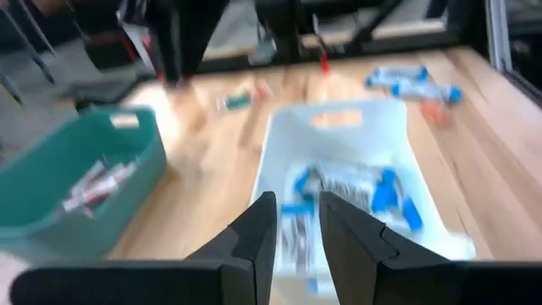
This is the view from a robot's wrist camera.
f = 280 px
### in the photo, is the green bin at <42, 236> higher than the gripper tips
no

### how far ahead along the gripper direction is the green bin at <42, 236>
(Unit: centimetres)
9.7 cm

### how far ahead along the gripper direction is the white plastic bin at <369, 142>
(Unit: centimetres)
20.3 cm

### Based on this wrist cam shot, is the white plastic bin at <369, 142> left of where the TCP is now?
no

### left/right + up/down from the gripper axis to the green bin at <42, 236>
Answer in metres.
left 0.208 m / down 0.090 m

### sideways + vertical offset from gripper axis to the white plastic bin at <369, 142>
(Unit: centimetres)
right 9.9 cm / down 3.8 cm

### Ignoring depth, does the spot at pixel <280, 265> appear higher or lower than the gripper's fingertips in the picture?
lower

